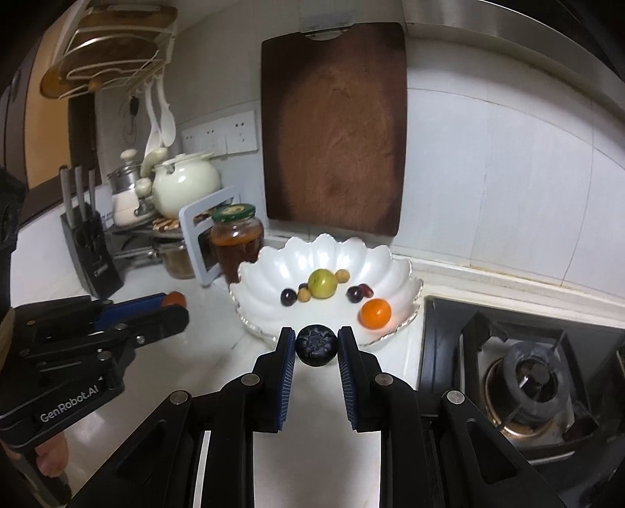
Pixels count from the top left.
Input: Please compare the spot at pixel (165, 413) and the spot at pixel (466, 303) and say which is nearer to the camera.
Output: spot at pixel (165, 413)
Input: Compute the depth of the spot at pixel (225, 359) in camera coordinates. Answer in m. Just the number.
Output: 0.305
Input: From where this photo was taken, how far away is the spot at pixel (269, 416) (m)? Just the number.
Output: 0.066
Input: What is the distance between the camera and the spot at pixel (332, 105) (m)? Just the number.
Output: 0.334
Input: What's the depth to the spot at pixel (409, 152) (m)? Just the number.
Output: 0.352
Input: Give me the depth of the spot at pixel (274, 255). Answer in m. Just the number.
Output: 0.437
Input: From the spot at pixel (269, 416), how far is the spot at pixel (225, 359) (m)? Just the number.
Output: 0.275
